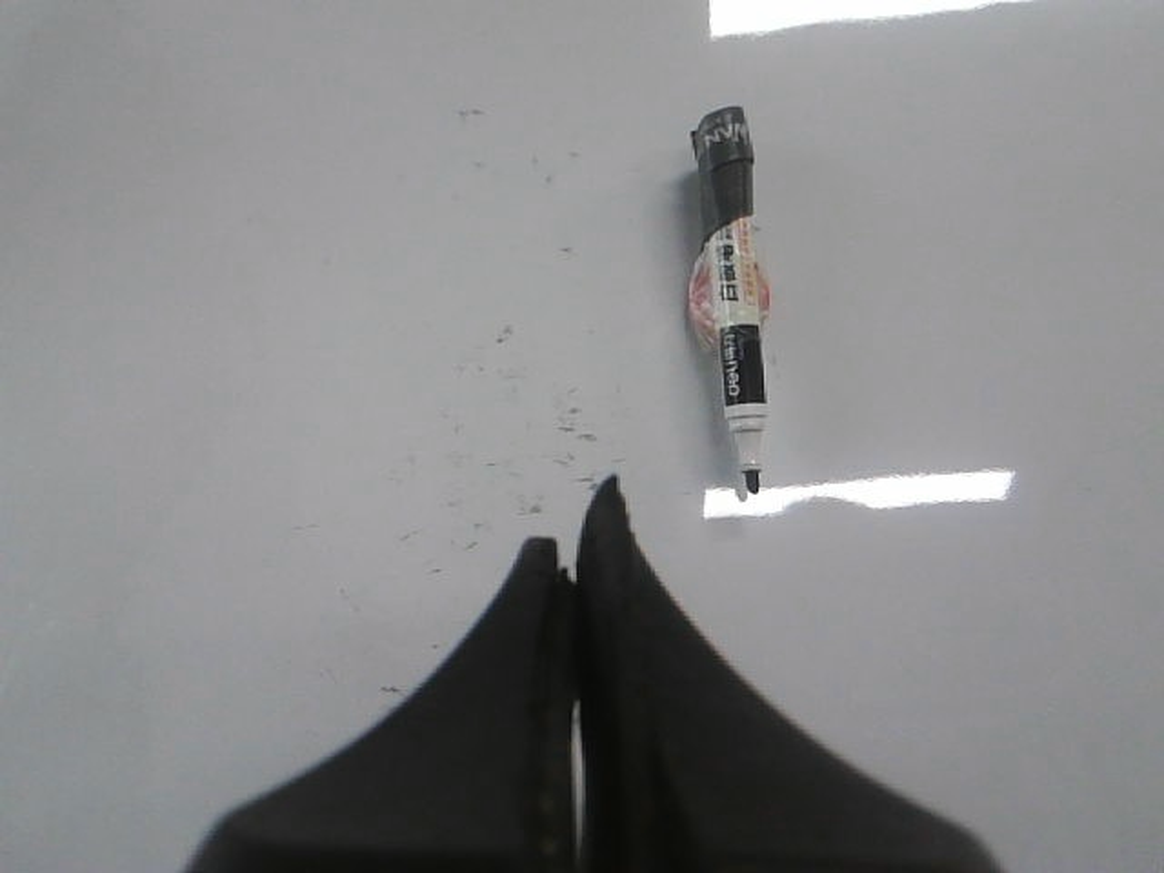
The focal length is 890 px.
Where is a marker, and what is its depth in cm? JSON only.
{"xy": [721, 140], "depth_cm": 31.8}
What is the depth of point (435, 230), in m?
0.349
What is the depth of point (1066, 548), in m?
0.314
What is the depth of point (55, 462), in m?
0.343
